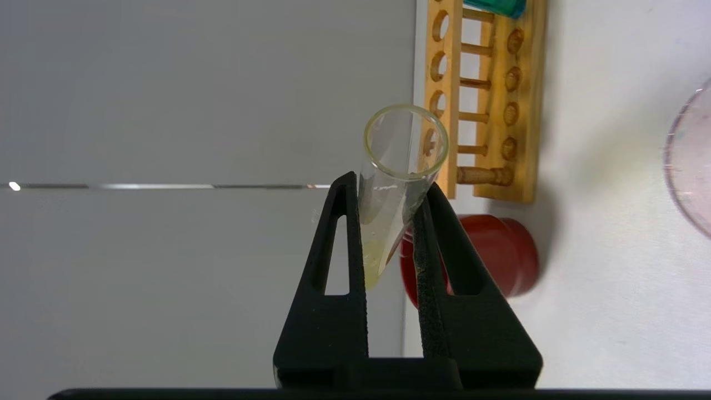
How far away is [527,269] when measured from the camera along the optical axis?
28.7 centimetres

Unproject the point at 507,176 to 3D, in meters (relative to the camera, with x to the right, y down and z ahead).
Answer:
(0.131, -0.017, 0.301)

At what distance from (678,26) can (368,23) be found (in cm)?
33.3

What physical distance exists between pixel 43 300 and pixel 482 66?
511 millimetres

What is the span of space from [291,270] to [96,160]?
9.91 inches

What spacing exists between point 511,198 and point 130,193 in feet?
1.291

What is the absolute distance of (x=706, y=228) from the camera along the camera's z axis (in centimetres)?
15.8

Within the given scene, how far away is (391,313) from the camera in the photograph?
518 millimetres

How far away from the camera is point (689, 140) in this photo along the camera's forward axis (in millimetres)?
169

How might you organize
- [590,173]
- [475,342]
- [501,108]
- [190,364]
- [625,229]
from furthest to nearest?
1. [190,364]
2. [501,108]
3. [590,173]
4. [625,229]
5. [475,342]

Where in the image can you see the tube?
[400, 161]

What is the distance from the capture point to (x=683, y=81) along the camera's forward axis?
7.87 inches

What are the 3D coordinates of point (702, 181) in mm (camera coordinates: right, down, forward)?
(168, -7, 171)

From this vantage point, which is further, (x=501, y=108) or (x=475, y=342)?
(x=501, y=108)

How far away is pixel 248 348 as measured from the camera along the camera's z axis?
45.9cm

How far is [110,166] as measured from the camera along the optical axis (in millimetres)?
388

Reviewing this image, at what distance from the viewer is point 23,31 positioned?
0.350 meters

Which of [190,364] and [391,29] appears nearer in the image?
[190,364]
